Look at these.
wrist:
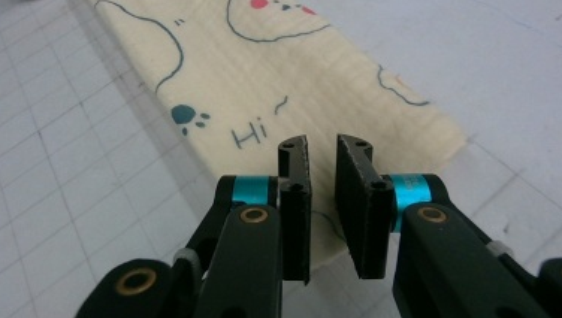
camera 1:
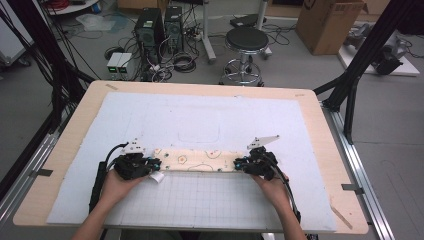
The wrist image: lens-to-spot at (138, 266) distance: 5.7 centimetres
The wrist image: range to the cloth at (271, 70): 14.7 centimetres
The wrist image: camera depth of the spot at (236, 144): 12.2 centimetres
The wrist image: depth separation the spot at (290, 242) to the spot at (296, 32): 8.0 centimetres
